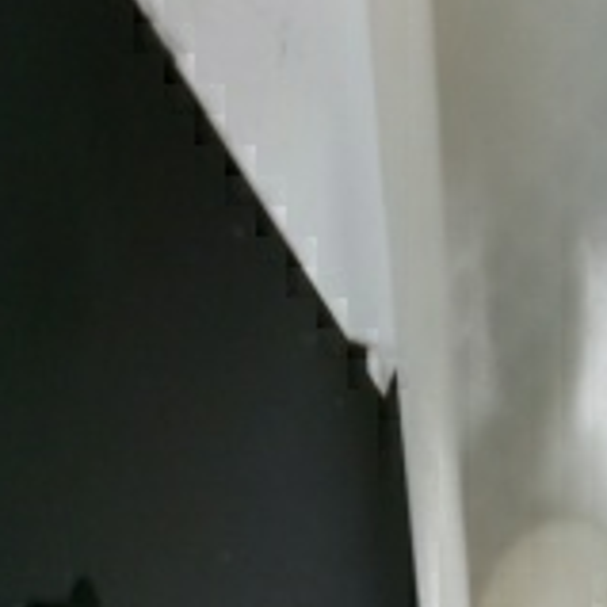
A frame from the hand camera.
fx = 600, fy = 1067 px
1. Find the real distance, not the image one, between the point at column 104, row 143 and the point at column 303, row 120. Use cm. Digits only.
3.3
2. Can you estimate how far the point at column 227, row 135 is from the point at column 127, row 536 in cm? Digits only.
5.2
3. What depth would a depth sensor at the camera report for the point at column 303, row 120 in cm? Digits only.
9.9
